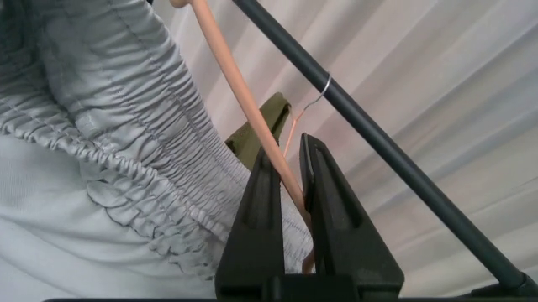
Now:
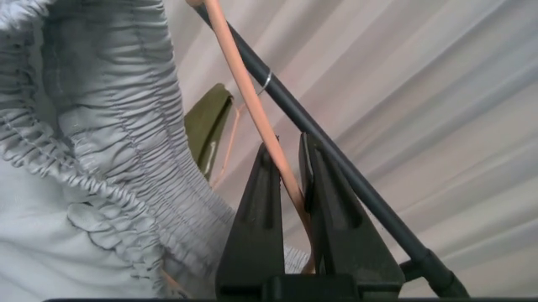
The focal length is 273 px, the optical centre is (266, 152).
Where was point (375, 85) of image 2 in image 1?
[434, 78]
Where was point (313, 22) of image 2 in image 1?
[362, 14]
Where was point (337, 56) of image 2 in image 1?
[390, 49]
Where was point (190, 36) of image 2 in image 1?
[234, 40]
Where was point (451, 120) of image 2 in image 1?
[532, 112]
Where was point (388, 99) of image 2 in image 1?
[451, 92]
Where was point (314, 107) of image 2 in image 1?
[365, 105]
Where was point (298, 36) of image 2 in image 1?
[345, 31]
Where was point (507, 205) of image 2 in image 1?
out of view
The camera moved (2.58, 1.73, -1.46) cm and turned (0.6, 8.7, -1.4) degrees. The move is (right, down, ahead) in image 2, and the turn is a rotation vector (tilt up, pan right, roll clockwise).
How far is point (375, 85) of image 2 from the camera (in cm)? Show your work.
Same point in image 1: (434, 78)
Lens distortion: small
With the camera's turn undone = (434, 78) rotated by (-0.6, -8.7, 1.4) degrees = (383, 90)
Shift in x = 383 - 375 = 8 px, too small to triangulate
Estimated depth ≈ 93.3 cm
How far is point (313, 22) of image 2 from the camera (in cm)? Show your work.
Same point in image 1: (362, 14)
Lens distortion: small
With the camera's turn undone = (362, 14) rotated by (-0.6, -8.7, 1.4) degrees = (320, 25)
Shift in x = 320 - 313 = 7 px, too small to triangulate
Estimated depth ≈ 95.3 cm
